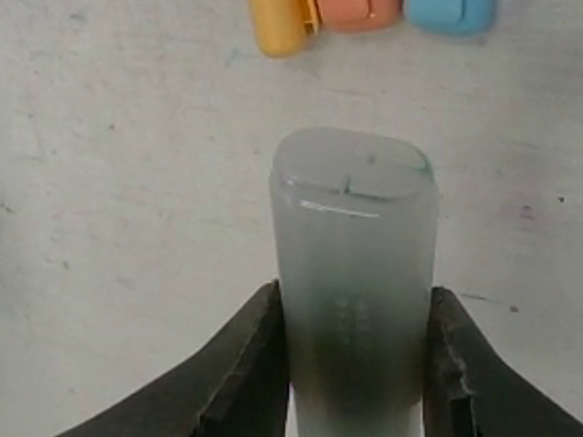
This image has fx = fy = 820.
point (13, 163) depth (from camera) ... 33.2 centimetres
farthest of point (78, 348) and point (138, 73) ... point (78, 348)
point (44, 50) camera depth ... 30.0 centimetres
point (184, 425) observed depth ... 8.6 centimetres
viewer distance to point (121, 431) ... 8.6 centimetres
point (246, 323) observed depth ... 12.4 centimetres
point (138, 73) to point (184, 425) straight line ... 21.3 centimetres
